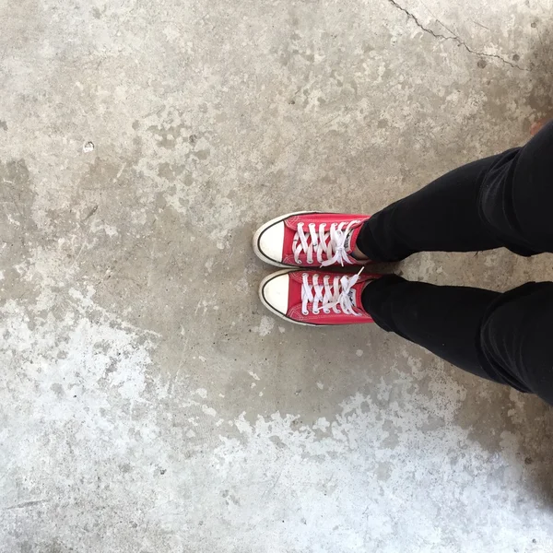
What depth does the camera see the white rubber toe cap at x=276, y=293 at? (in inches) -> It's 47.6 inches away.
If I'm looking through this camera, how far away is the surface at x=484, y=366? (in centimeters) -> Close to 92.1 centimeters.
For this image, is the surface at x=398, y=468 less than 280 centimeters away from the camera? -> Yes
